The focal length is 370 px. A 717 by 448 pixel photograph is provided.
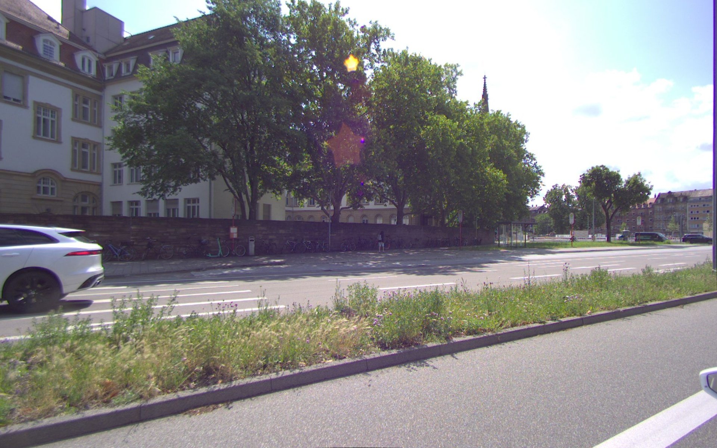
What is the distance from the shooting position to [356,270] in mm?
15526

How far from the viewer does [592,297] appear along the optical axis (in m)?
7.14

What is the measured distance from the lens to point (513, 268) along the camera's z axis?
15944 millimetres

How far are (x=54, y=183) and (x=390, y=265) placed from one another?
3132 cm

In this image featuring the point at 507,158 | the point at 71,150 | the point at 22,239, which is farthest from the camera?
the point at 507,158

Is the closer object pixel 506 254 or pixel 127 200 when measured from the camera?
pixel 506 254

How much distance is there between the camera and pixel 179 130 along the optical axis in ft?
57.7

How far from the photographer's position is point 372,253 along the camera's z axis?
932 inches

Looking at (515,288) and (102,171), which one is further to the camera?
(102,171)

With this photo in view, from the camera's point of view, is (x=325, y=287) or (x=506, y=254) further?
(x=506, y=254)

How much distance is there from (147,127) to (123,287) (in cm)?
1420

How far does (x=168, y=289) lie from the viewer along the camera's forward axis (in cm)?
946

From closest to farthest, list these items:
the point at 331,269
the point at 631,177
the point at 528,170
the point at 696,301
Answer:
the point at 696,301 < the point at 331,269 < the point at 528,170 < the point at 631,177

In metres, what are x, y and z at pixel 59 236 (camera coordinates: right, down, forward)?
(-6.07, 0.19, 7.39)

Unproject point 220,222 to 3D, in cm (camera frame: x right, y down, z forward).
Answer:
(-869, -25, 2272)

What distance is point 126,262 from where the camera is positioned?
1659 centimetres

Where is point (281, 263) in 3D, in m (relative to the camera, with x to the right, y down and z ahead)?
(-4.09, 1.81, 18.90)

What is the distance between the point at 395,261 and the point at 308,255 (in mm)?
5029

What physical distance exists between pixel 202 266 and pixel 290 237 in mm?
9439

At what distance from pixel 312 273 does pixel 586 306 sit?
9.73m

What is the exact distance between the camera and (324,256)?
21.5 m

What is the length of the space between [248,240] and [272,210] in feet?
49.8

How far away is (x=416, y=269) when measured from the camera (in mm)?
15877
